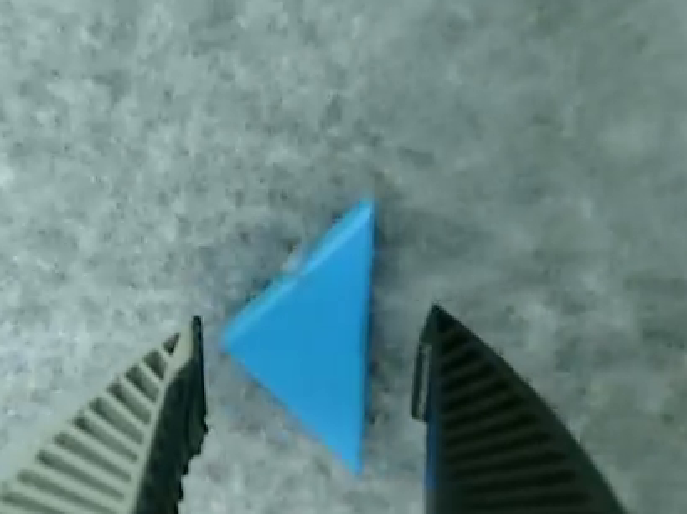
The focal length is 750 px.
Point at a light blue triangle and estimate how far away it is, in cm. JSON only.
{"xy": [315, 332], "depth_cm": 12.5}
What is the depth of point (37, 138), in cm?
12.6
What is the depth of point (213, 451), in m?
0.140
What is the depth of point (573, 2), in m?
0.125
